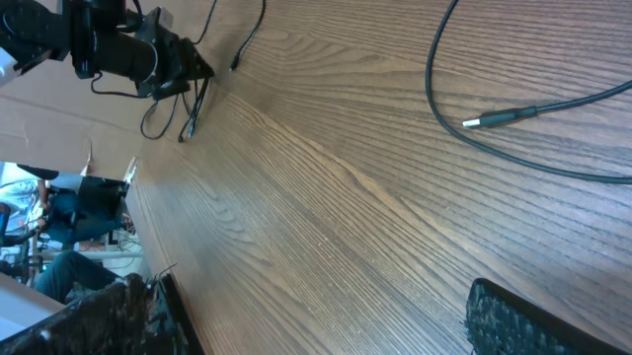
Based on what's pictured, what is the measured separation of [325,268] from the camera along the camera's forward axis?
0.35m

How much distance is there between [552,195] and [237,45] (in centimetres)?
53.9

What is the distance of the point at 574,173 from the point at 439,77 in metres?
0.13

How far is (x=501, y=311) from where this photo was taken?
7.9cm

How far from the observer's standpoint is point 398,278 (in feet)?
0.94

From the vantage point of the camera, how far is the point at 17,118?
700 mm

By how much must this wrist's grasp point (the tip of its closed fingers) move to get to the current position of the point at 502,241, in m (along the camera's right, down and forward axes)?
(0.140, 0.013, 0.140)

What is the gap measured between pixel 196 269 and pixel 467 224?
45.9 cm

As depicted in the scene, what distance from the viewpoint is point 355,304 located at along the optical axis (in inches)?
12.39

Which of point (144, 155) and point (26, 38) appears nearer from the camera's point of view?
point (26, 38)

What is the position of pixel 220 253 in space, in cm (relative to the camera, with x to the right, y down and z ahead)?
(-14.6, 12.3, 50.4)

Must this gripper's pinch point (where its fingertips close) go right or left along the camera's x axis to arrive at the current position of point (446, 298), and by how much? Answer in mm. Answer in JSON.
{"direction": "right", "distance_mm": 108}

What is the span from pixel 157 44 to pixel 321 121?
0.931 feet

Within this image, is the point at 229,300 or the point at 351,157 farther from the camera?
the point at 229,300

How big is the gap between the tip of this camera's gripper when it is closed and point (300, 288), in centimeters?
29.2

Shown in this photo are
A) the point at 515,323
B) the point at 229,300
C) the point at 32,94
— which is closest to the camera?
the point at 515,323

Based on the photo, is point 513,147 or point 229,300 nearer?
point 513,147

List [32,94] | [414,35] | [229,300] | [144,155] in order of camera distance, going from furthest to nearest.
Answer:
[144,155], [32,94], [229,300], [414,35]

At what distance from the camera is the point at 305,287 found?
36.5cm

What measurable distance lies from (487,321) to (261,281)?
37.1cm

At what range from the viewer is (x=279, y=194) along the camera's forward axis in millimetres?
425

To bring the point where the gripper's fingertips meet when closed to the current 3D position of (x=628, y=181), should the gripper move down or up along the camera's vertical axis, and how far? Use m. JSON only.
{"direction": "up", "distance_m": 0.031}

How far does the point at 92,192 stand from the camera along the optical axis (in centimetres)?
336.3

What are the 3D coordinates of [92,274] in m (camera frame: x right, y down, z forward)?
(-1.223, 0.547, 1.756)

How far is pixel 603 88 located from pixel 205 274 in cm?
53.3

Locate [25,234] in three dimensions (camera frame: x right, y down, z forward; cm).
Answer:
(-193.9, 39.2, 213.3)

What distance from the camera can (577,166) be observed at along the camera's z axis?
0.21m
